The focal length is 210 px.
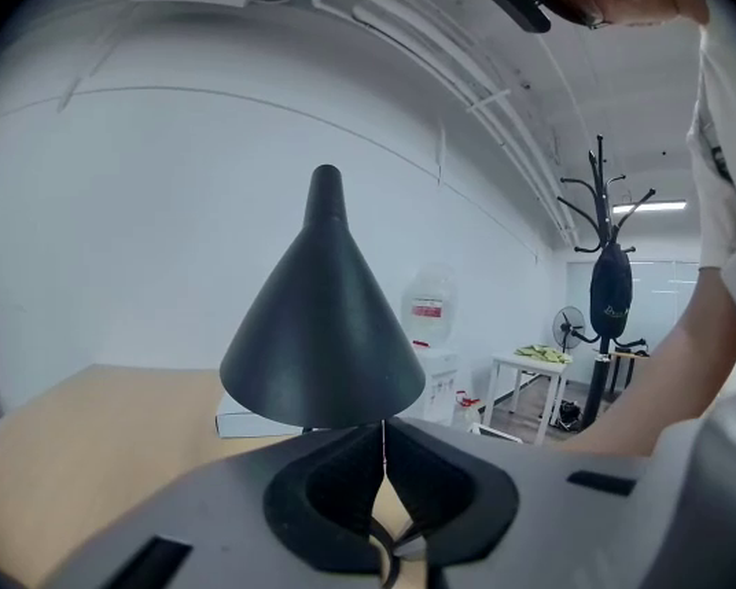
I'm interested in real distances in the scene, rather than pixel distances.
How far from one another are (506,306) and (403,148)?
77.48 inches

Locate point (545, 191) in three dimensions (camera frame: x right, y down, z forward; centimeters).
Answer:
(222.3, -136.0, 199.7)

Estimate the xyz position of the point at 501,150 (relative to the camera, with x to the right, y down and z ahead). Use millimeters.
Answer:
(1820, -2050, 2273)

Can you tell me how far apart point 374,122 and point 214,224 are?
1.202m

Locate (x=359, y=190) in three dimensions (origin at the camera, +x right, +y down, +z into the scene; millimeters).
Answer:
(-56, -616, 1164)

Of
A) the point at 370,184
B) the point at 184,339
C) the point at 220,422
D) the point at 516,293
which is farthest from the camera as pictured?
the point at 516,293

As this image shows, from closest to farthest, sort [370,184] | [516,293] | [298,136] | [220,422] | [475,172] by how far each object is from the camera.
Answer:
1. [220,422]
2. [298,136]
3. [370,184]
4. [475,172]
5. [516,293]

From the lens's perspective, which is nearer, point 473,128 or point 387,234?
point 387,234

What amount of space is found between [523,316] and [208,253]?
3.362m

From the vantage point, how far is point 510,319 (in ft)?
7.206

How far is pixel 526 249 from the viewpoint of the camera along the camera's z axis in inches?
99.48

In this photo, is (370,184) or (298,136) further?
(370,184)

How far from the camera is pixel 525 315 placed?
2489 millimetres

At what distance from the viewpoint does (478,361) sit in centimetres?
182.5

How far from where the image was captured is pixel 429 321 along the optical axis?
1173 millimetres

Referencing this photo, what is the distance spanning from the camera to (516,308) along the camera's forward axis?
2.315m

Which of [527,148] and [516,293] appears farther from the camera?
[516,293]

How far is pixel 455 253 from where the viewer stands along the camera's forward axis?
161.4cm

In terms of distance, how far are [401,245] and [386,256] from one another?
0.480 feet

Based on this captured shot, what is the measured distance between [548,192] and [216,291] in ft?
11.353

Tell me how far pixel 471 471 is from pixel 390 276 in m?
1.236

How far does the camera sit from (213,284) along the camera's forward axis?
2.608 ft

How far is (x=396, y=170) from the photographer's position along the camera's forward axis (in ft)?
4.296
